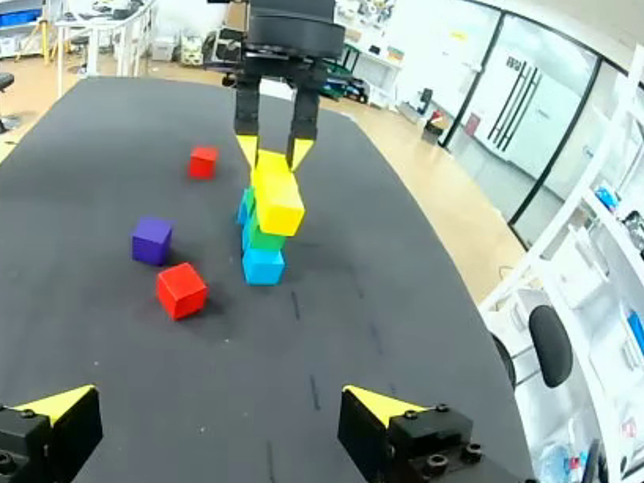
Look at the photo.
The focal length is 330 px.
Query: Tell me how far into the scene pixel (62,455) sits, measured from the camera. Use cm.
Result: ~5.2 cm
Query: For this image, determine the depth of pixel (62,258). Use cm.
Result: ~23.8 cm
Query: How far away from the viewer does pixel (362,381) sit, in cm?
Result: ~28.1 cm
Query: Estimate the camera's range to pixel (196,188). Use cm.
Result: ~38.8 cm
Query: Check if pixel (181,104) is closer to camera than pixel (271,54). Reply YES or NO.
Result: NO
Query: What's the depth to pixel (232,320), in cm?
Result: ~27.3 cm
